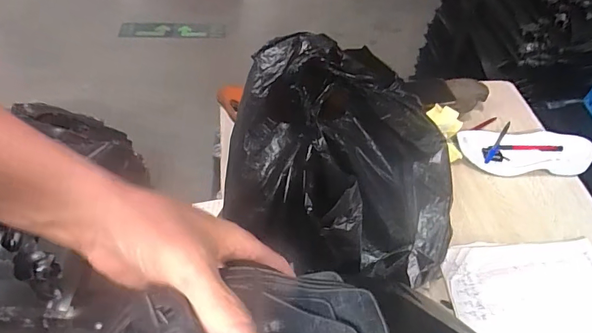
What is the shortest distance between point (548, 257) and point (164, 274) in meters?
0.66

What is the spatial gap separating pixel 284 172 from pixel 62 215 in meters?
0.23

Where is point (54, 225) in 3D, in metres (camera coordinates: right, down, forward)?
(-0.146, 0.036, 0.255)

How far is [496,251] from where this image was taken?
659mm

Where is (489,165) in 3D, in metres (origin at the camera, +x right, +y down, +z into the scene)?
(0.373, -0.002, 0.770)

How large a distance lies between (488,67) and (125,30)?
6.525 feet

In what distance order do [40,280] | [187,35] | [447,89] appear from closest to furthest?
1. [447,89]
2. [40,280]
3. [187,35]

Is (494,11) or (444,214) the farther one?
(494,11)

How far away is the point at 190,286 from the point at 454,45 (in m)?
1.41

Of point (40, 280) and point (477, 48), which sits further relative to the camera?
point (477, 48)

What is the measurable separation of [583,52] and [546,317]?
0.66m

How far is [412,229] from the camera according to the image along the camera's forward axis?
542 millimetres

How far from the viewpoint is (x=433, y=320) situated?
0.37 m

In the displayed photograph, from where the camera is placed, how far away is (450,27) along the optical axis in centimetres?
136.7

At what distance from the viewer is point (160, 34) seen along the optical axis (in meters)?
2.28

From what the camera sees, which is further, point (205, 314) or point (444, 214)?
point (444, 214)

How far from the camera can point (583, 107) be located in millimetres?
972

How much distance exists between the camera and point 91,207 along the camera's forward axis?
0.24m

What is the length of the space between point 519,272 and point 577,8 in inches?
24.82

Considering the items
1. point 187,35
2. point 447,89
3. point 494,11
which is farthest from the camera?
point 187,35

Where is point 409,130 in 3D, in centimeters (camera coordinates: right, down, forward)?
(14.0, -4.4, 49.6)

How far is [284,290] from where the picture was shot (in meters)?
0.25

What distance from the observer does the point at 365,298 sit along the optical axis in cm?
23.0
